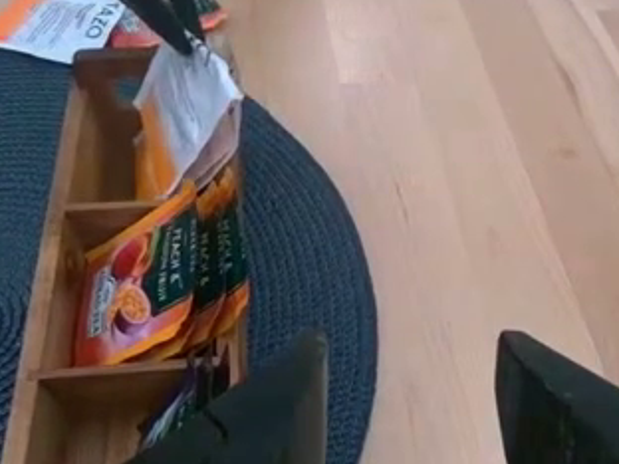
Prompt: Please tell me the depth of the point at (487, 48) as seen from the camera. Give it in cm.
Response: 42.1 cm.

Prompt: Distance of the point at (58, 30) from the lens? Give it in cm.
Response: 42.3 cm.

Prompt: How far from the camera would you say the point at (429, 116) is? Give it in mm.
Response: 384 mm.

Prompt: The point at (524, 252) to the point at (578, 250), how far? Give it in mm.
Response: 29 mm.

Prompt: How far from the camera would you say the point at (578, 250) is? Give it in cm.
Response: 32.4 cm.

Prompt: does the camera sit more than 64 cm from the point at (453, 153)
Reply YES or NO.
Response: NO.

